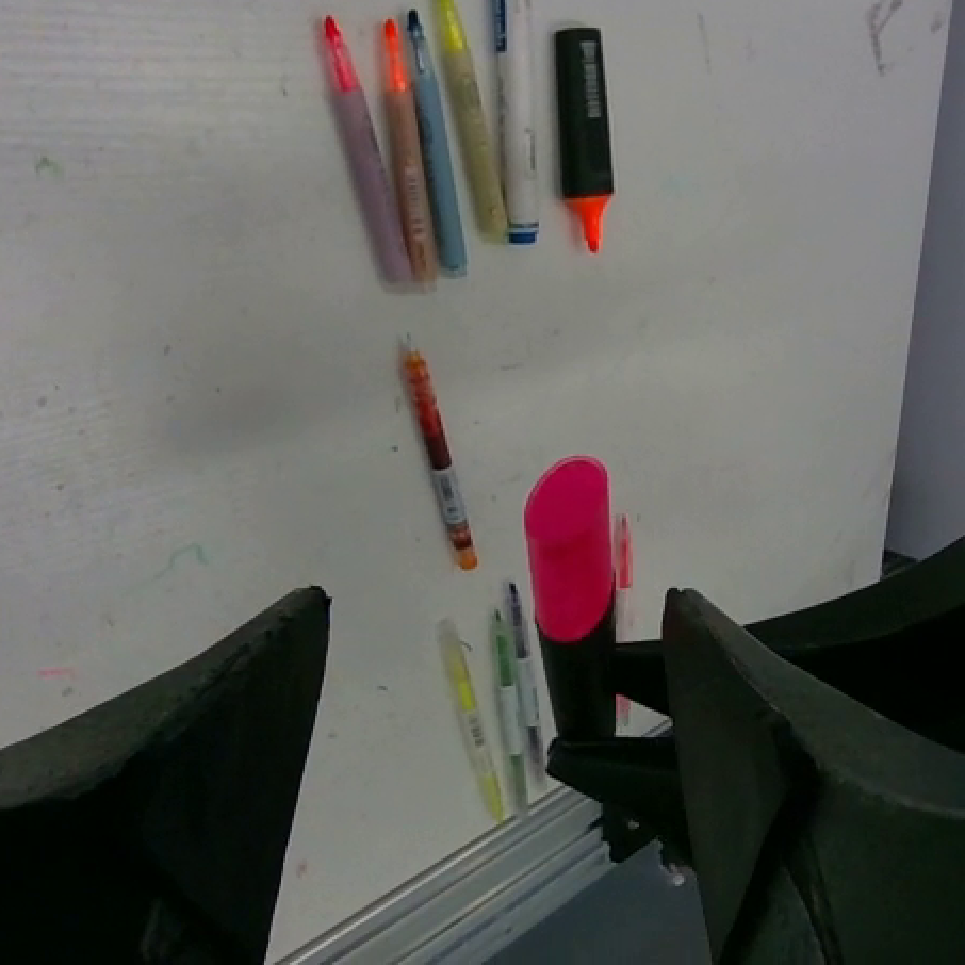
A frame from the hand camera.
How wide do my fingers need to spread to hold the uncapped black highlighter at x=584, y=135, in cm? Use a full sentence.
The estimated width of the uncapped black highlighter at x=584, y=135 is 2.5 cm.
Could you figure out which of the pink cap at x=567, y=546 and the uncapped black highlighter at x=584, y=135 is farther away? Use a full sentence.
Of the pink cap at x=567, y=546 and the uncapped black highlighter at x=584, y=135, the more remote from the camera is the uncapped black highlighter.
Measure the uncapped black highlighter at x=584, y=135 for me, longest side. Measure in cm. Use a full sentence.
The longest side of the uncapped black highlighter at x=584, y=135 is approximately 10.0 cm.
